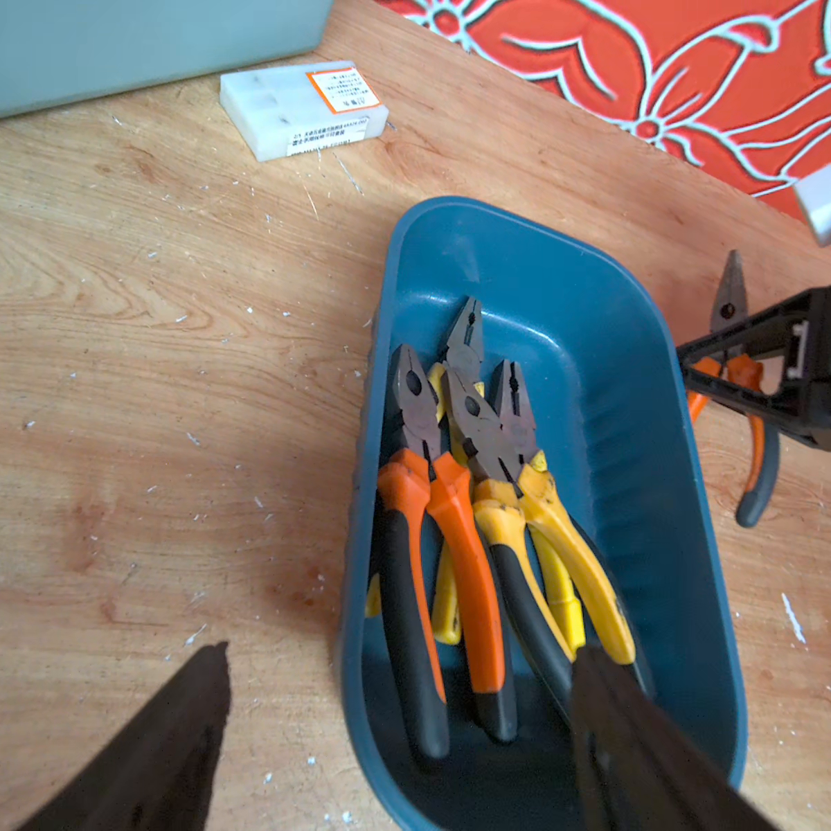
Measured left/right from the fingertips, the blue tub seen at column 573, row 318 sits 11 cm right.
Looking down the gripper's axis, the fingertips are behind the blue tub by 21 cm.
